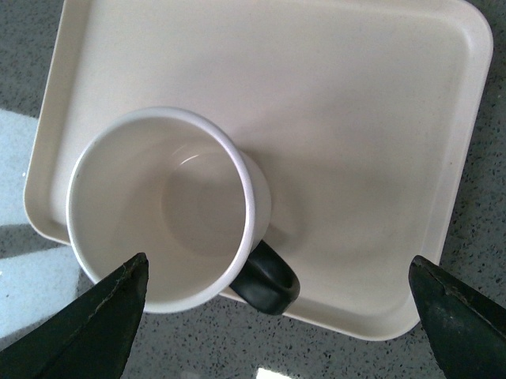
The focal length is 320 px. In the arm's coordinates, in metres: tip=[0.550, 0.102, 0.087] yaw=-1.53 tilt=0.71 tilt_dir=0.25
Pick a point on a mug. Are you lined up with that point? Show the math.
Mug: pixel (164, 187)
Going straight down, the gripper lands at: (294, 254)
Gap right in the image ≈ -0.095 m
Gap up in the image ≈ 0.047 m
Image right, in the arm's axes = (cos(yaw), sin(yaw)) = (cos(-1.53), sin(-1.53)) = (0.041, -0.999)
Image up, in the arm's axes = (-sin(yaw), cos(yaw)) = (0.999, 0.041)
Move = gap right · image right + gap up · image up = -0.095 · (0.041, -0.999) + 0.047 · (0.999, 0.041) = (0.043, 0.097) m
Goal = tip + move = (0.550, 0.102) + (0.043, 0.097) = (0.593, 0.199) m
Distance to move = √(0.043² + 0.097²) = 0.106 m
Lined up (within 0.02 m)? 0.106 ≥ 0.02, so no
